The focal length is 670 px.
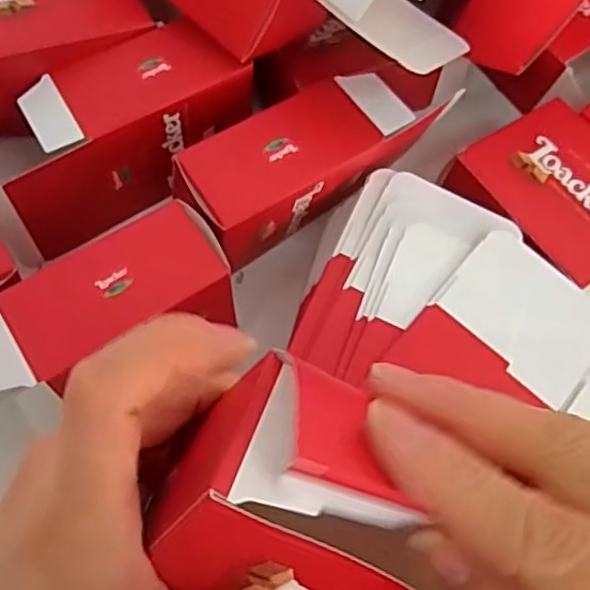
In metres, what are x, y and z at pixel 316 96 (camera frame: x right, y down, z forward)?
(0.010, -0.109, 0.367)

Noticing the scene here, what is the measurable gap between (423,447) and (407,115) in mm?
255

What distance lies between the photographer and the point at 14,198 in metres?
0.337

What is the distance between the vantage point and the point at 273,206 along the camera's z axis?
1.131 ft

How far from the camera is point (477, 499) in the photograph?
0.143 meters

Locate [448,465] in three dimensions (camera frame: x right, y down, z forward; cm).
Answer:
(3.1, 3.6, 14.7)

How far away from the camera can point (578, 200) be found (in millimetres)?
389

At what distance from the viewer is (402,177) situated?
1.249ft

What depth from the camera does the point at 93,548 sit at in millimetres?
157

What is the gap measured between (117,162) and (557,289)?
246 mm

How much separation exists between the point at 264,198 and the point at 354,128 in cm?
6.5

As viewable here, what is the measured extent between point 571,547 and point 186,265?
21.7cm

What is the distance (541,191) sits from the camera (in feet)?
1.283

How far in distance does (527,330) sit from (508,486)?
0.734ft

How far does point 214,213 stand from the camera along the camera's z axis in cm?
33.2

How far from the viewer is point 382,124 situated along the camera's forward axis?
0.363 metres

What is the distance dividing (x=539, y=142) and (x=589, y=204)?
46 millimetres

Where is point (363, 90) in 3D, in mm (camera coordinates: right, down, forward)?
(36, -113, 372)
